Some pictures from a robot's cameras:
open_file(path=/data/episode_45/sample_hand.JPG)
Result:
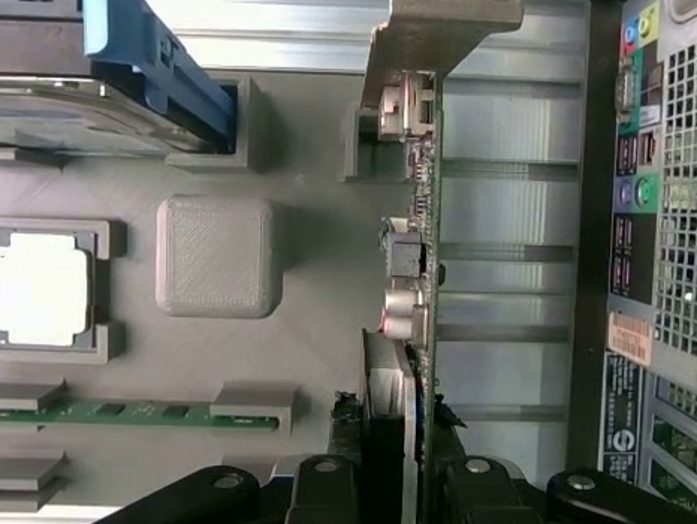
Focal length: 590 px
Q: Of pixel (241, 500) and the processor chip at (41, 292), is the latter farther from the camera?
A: yes
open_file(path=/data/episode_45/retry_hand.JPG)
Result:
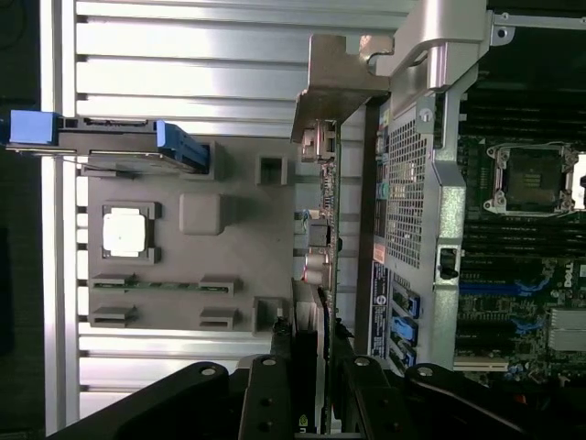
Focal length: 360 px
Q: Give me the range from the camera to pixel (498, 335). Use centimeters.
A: approx. 38.5 cm
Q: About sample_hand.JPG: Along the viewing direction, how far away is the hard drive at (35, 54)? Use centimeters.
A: approx. 12.5 cm
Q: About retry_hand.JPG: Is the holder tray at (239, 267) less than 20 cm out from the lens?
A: no
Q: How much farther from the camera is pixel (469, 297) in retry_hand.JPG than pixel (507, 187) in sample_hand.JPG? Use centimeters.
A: 10.0 cm
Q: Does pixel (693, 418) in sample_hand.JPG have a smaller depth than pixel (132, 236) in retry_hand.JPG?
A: yes
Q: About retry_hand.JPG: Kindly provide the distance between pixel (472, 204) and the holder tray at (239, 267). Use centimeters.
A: approx. 25.6 cm
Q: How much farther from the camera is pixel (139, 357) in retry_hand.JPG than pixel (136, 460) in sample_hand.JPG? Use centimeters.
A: 11.2 cm
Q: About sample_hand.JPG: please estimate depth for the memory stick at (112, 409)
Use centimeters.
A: approx. 27.2 cm
